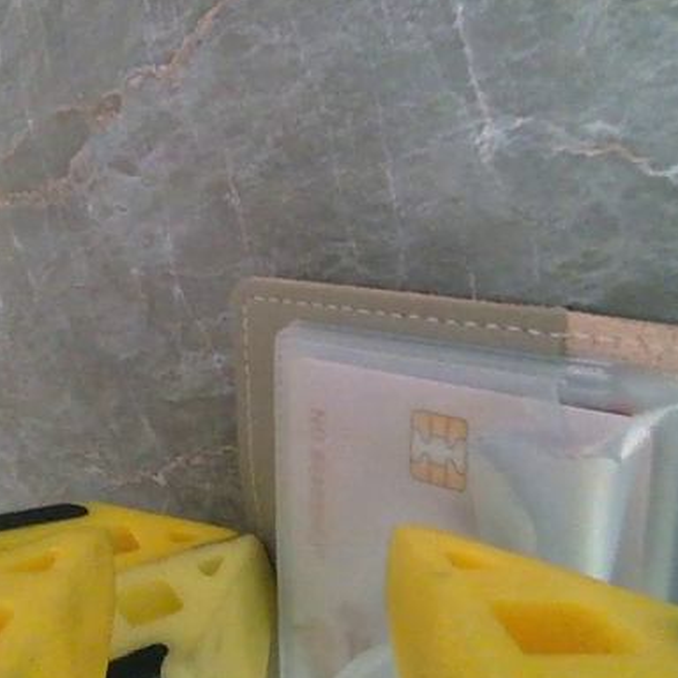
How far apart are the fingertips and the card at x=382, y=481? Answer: 1.1 inches
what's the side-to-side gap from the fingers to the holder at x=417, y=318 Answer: Right 1.1 inches
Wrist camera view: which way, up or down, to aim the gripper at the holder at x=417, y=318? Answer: Up
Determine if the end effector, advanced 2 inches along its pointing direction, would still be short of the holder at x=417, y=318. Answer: No
